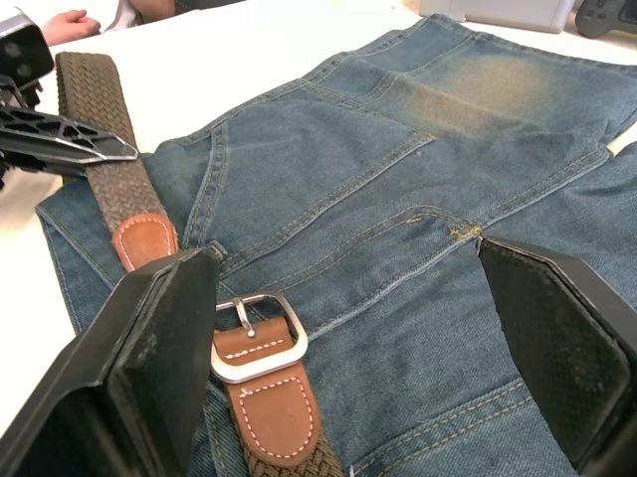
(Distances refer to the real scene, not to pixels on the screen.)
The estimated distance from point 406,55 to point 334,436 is 409 mm.
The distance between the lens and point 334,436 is 160 mm.
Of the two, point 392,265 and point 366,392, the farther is point 392,265.
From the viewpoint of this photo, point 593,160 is 267 mm away.
